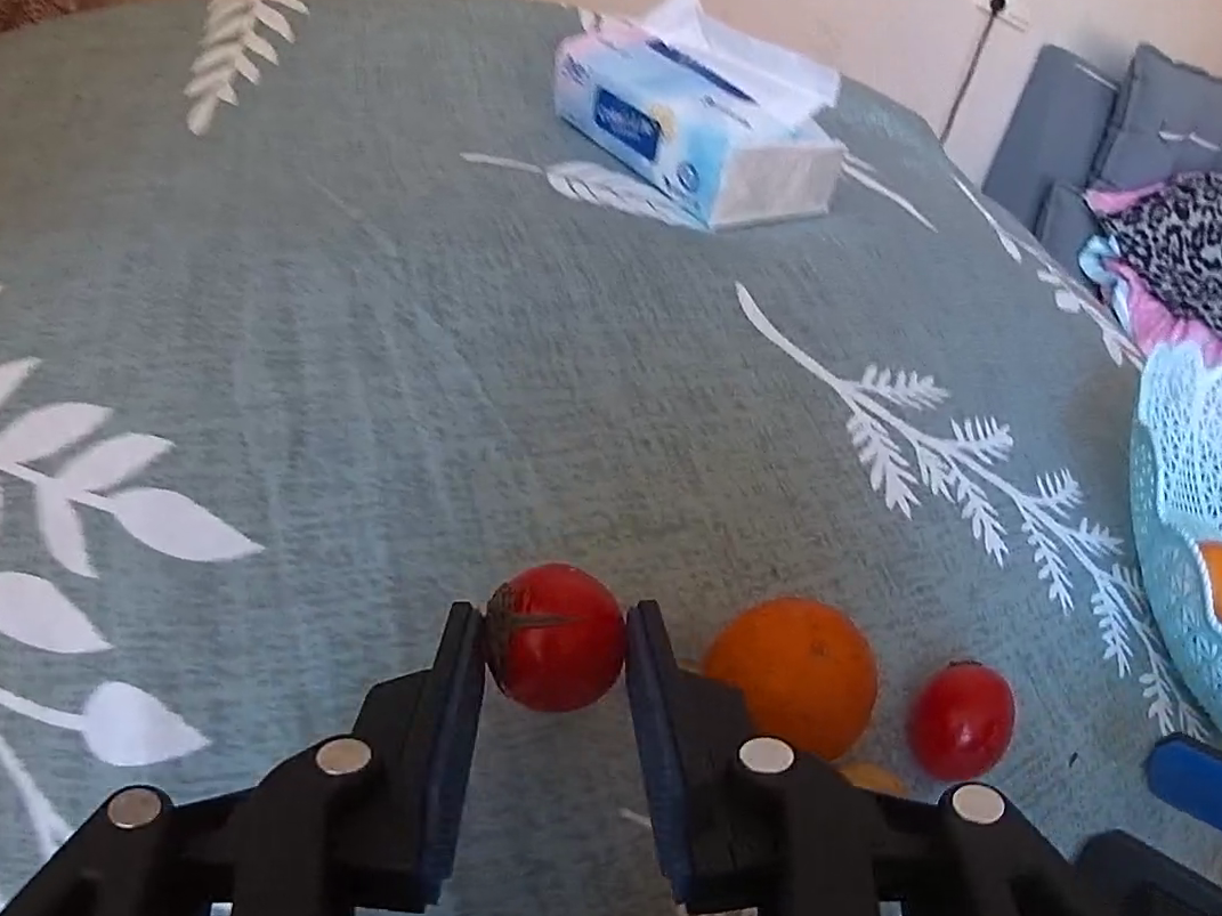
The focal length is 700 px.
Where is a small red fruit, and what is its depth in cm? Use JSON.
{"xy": [551, 619], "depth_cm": 11.4}
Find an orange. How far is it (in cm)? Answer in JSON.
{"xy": [799, 661], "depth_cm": 12.7}
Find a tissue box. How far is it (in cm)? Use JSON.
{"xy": [685, 120], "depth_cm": 26.9}
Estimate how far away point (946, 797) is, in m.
0.066
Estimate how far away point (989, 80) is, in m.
1.127
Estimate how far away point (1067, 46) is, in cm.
106.5
